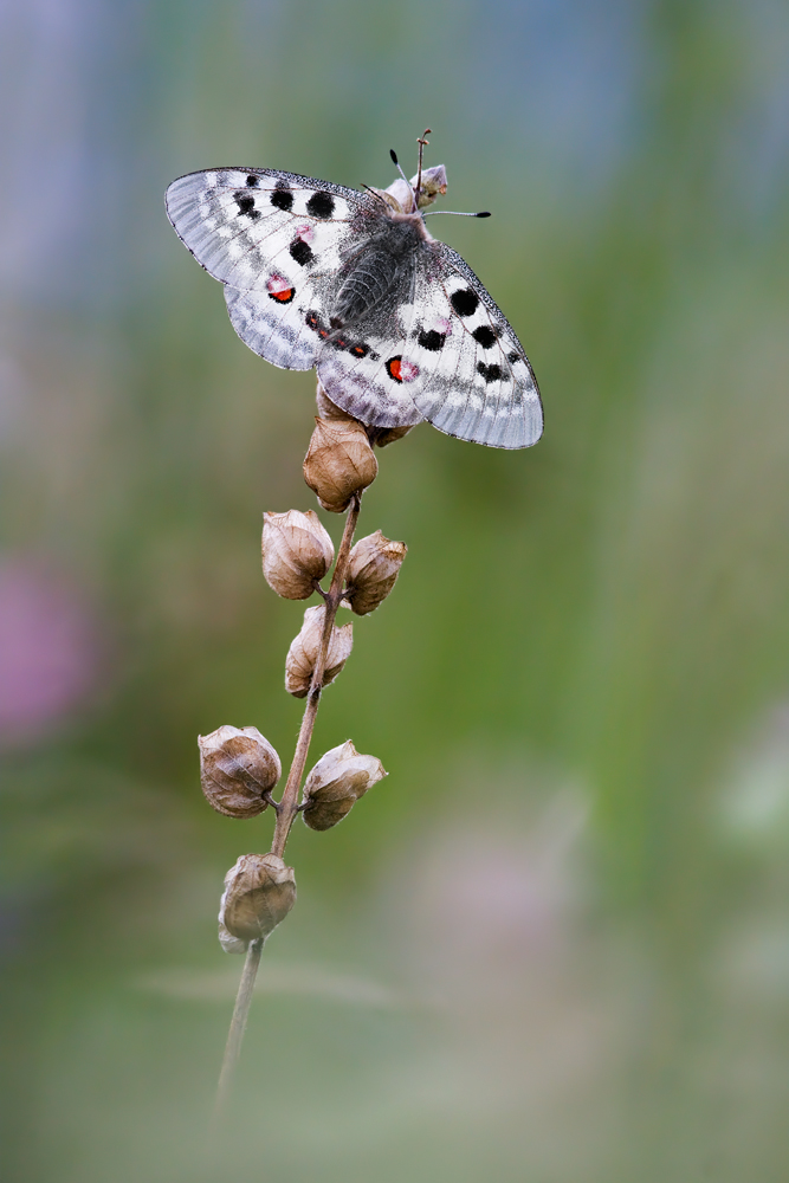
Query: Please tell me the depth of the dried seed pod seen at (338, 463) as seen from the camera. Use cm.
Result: It's about 18.6 cm away.
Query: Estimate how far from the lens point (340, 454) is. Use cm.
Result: It's roughly 18.6 cm from the lens.
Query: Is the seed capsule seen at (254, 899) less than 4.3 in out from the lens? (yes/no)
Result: No.
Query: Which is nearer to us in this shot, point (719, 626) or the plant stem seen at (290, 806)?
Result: I'd say the plant stem seen at (290, 806).
